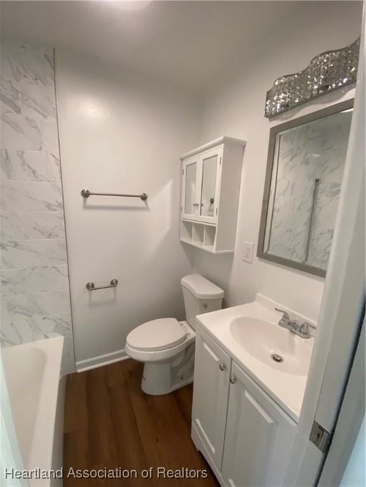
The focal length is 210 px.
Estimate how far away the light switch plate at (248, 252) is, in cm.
143.1
